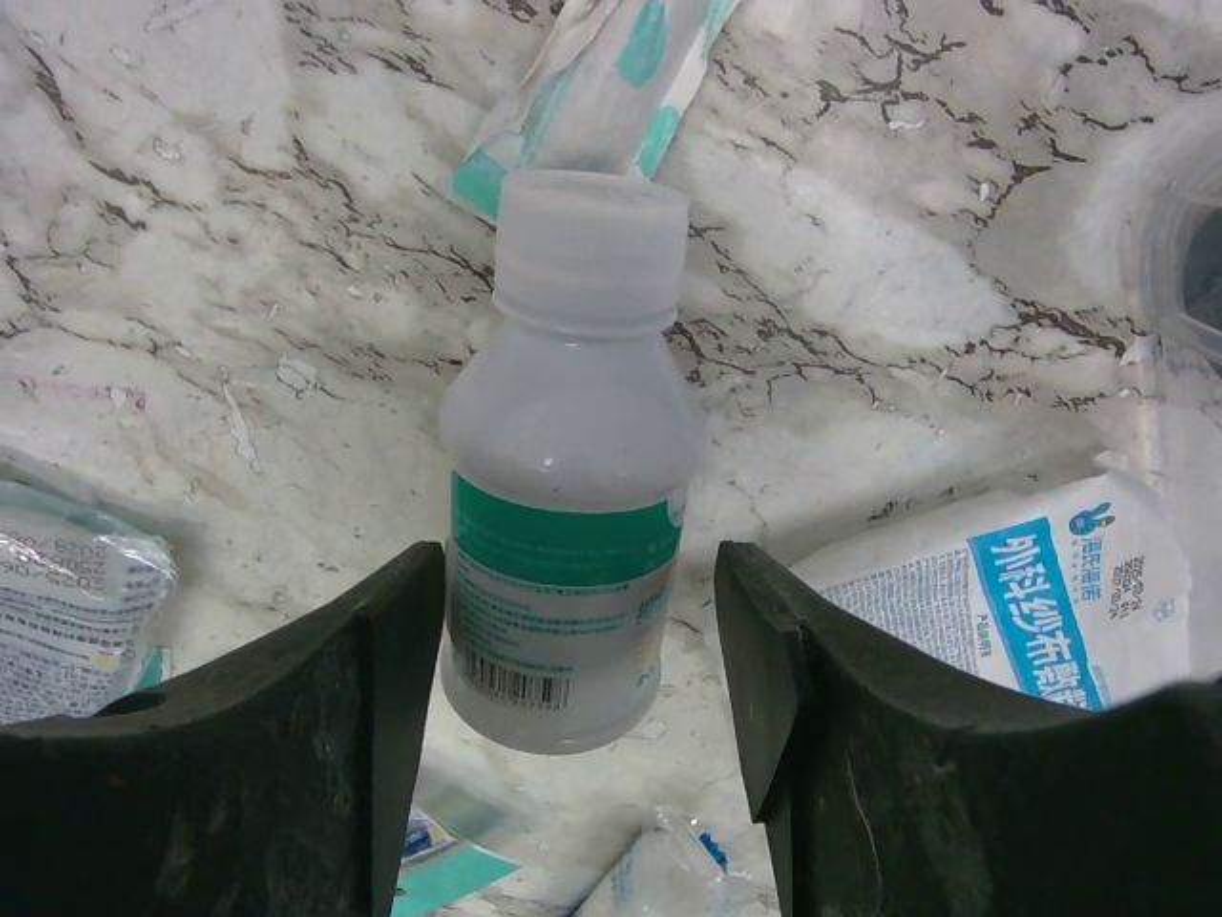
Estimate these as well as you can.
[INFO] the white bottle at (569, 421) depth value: 11.4 cm.
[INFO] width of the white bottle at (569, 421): 3.9 cm.
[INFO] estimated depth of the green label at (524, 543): 12.0 cm.
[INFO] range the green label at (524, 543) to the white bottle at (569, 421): 2.1 cm.
